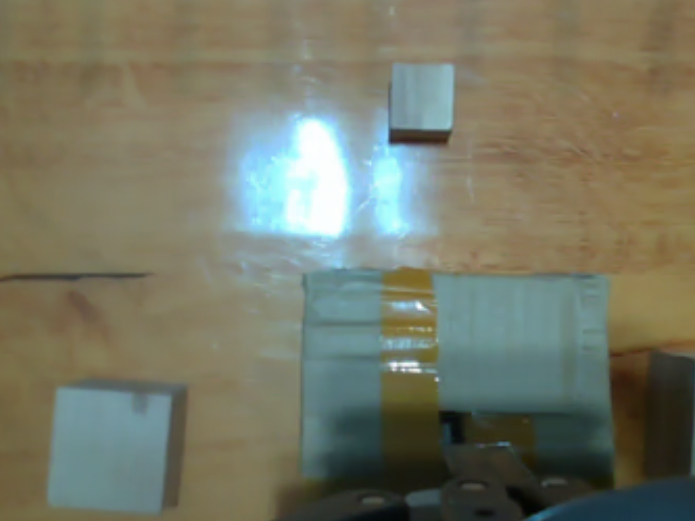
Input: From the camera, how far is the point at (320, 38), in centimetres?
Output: 45.4 centimetres
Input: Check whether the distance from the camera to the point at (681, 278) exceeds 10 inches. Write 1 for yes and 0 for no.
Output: 1
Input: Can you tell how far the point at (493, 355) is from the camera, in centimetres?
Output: 33.7 centimetres
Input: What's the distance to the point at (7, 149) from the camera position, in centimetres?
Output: 45.2 centimetres
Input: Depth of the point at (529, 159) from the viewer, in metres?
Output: 0.453 metres
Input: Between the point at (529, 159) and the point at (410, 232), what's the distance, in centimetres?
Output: 6.7 centimetres
